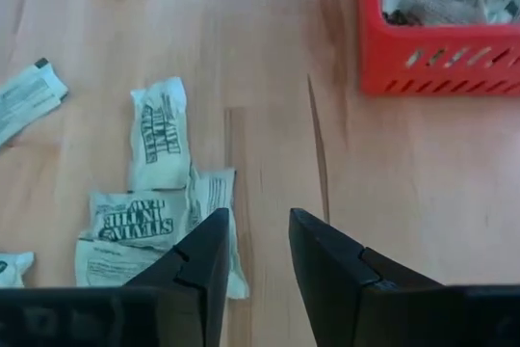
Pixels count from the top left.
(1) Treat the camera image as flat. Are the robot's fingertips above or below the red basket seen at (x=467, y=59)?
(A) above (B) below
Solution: B
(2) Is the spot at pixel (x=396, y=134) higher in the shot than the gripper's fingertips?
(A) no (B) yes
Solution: B
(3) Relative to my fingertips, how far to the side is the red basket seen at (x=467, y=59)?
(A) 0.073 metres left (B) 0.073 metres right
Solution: B
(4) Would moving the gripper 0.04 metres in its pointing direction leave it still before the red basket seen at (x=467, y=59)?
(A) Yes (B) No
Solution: B
